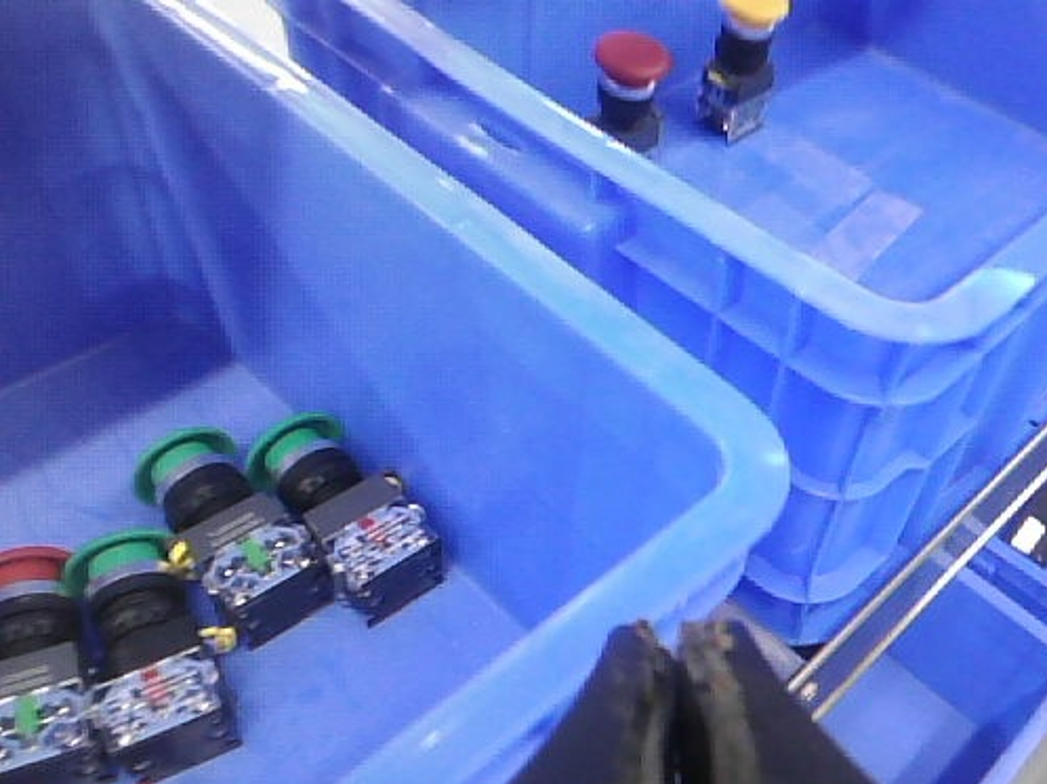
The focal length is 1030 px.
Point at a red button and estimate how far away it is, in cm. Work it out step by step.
Location: (635, 62)
Edges: (596, 58), (671, 58)
Span in pixels = 671 − 596 = 75 px
Actual span ≈ 3.8 cm
Distance from the camera = focal length × actual span / span in pixels = 1030 × 3.8 / 75 = 52.2 cm
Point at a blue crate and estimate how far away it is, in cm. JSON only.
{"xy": [230, 257], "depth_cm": 39.7}
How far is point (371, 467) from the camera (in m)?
0.404
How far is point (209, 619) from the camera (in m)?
0.354
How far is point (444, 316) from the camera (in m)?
0.304
